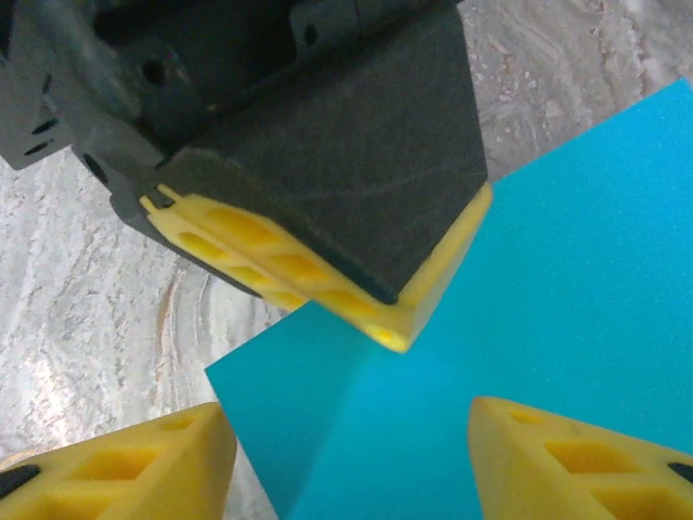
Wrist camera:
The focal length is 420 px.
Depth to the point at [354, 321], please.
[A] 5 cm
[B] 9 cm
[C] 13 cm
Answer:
[B]
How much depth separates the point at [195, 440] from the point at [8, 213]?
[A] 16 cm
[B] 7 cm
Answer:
[B]
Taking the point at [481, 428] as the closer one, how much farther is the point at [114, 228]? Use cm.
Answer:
6 cm
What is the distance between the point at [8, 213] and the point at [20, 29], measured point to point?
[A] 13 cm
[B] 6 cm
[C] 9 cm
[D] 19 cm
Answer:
[A]
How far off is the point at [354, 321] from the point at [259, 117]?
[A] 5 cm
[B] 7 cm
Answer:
[A]
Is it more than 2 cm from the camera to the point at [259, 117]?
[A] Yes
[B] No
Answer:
[A]
